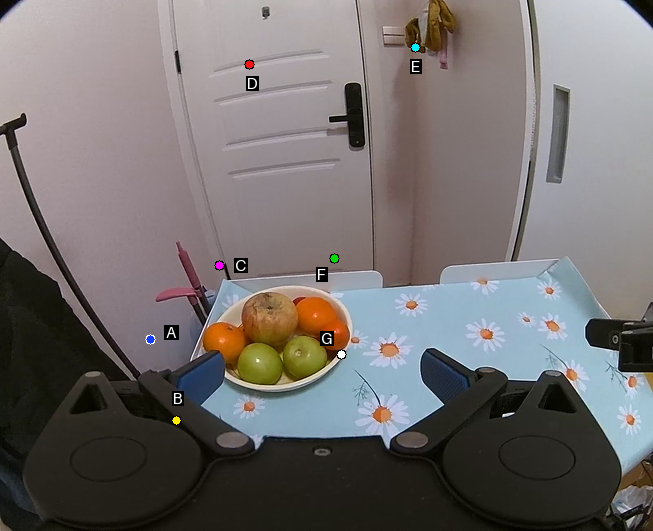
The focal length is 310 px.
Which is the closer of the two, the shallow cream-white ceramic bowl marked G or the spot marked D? shallow cream-white ceramic bowl marked G
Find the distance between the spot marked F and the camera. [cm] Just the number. 150
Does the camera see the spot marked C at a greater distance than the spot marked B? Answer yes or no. Yes
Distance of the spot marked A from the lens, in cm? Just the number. 93
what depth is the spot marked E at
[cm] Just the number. 83
